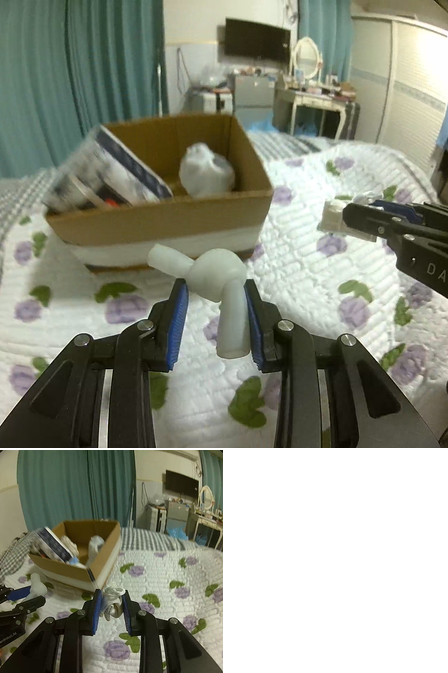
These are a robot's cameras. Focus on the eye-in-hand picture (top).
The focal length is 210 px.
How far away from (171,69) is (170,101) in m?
0.335

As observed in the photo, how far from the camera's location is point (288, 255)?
10.60 inches

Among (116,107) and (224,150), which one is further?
(116,107)

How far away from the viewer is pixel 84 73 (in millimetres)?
1251

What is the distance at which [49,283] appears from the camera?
0.202 metres

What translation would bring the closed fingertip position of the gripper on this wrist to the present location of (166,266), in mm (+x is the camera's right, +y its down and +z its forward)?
(-29, -13, 2)

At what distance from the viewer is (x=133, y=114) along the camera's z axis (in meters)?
1.736

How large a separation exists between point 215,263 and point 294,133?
7.239 ft

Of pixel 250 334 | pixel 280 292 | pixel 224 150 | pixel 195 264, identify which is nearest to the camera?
pixel 250 334

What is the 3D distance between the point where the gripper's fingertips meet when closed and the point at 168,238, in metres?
0.082

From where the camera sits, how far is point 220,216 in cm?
18.6

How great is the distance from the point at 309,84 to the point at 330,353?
8.069 feet

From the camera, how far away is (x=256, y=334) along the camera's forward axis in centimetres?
7.7

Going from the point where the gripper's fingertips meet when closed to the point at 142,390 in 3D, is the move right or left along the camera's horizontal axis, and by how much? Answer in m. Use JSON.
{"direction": "left", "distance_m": 0.017}

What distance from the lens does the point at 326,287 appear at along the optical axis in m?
0.229

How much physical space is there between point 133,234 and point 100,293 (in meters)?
0.102

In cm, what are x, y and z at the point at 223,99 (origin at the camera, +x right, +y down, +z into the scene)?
(0.2, -101.7, 152.5)

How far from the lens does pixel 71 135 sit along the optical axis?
1.372 m

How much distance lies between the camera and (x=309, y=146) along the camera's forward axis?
0.498 m

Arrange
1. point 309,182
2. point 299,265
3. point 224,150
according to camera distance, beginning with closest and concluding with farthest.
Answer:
1. point 299,265
2. point 224,150
3. point 309,182

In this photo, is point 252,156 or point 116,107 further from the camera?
point 116,107

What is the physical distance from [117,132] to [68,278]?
21.8 cm

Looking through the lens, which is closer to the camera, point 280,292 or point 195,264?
point 195,264

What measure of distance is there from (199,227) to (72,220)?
115 millimetres

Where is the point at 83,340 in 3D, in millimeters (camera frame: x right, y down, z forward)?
(-54, 45, 60)

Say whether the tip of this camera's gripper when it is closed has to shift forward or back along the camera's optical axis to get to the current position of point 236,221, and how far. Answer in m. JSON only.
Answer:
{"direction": "forward", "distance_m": 0.066}

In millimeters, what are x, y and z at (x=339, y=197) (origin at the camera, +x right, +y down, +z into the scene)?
(213, -50, 349)
